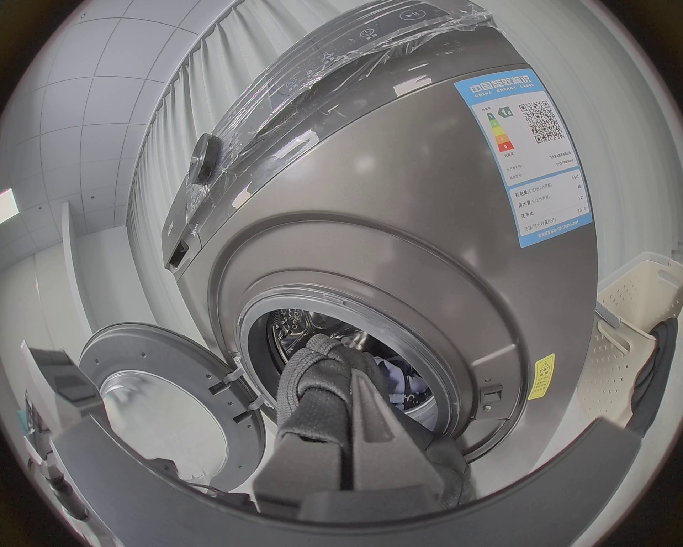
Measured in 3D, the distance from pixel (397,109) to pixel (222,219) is 19.3 centimetres.
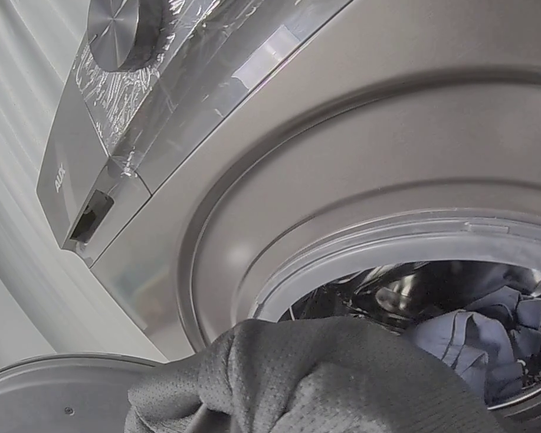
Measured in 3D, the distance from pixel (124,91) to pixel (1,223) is 262.8 centimetres.
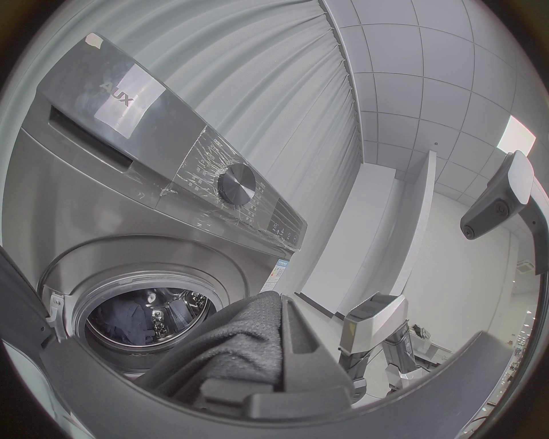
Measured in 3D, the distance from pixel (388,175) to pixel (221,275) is 325.9 centimetres.
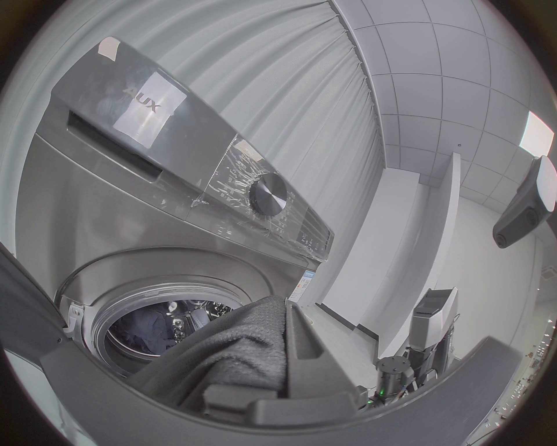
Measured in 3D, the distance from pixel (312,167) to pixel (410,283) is 235.5 centimetres.
